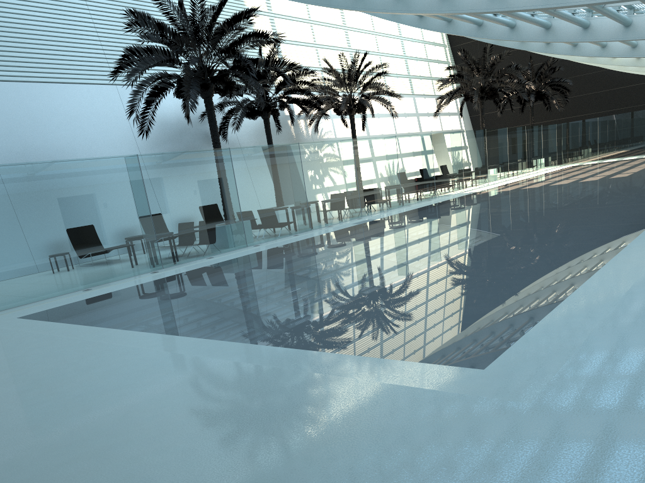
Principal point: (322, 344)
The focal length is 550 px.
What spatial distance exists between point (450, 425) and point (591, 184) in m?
19.4

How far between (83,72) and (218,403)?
18777 mm

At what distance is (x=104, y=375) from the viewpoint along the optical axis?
5.51 meters

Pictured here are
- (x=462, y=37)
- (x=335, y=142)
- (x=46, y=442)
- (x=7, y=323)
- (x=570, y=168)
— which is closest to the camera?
(x=46, y=442)

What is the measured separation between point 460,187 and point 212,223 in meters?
14.9

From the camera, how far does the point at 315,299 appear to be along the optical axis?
7.73 meters

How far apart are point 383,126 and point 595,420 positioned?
31.7 metres

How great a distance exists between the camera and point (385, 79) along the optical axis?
32.9m

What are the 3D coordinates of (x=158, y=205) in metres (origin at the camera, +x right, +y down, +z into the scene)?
(-3.88, -3.27, 12.99)

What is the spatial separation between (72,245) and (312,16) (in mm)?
23022

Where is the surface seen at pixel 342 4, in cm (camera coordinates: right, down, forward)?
(41, -699, 1129)

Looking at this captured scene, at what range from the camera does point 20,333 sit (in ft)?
26.9

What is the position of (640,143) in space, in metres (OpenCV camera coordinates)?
(19.52, -12.31, 33.66)

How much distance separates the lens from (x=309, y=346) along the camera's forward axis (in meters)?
5.64

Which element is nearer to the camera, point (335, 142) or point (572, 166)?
point (335, 142)

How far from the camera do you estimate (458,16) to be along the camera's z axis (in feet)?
46.7

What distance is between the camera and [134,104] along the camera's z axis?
14.7 metres

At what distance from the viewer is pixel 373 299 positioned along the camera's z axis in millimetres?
7230

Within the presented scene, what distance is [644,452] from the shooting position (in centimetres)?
286

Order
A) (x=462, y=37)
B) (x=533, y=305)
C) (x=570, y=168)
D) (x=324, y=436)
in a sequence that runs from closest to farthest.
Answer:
1. (x=324, y=436)
2. (x=533, y=305)
3. (x=570, y=168)
4. (x=462, y=37)

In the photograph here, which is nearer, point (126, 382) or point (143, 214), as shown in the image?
point (126, 382)

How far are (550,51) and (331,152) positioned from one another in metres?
9.30

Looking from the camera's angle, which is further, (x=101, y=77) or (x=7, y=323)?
(x=101, y=77)
